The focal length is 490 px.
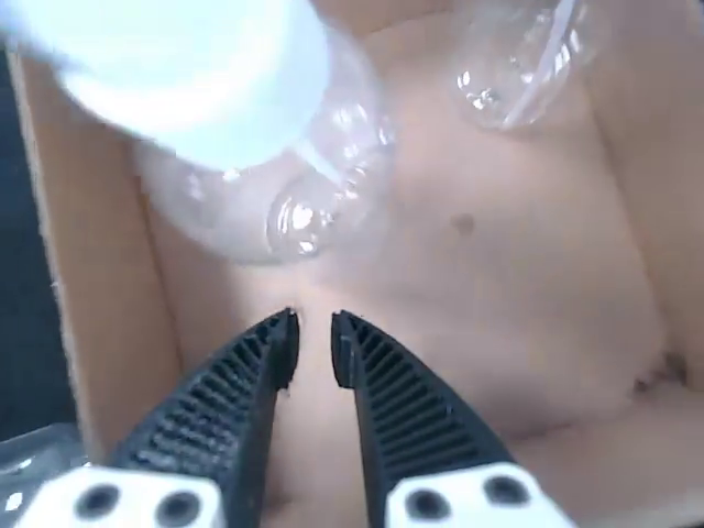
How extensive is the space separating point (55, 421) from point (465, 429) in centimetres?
14.0

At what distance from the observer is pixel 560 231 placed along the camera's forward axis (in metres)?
0.160

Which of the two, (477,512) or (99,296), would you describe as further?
(99,296)

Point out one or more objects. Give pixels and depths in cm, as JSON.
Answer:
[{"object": "cardboard box", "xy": [100, 331], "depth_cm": 13.2}]

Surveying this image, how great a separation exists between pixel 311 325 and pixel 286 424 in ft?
0.109

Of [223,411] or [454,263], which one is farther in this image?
[454,263]

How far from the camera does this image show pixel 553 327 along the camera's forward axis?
158 mm

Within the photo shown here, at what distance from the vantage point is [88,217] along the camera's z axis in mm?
143

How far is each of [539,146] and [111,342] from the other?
5.59 inches

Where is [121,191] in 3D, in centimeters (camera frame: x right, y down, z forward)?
(-8.1, -2.4, 16.8)

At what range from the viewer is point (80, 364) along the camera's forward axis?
120 millimetres

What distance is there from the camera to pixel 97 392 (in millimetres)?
123

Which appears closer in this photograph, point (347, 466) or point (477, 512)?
point (477, 512)

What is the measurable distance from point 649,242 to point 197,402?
14.1 cm

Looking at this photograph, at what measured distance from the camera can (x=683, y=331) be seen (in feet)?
0.497

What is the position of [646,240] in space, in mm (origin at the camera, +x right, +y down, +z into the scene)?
(91, -8, 159)

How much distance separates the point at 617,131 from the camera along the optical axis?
159 mm

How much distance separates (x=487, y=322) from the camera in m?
0.159
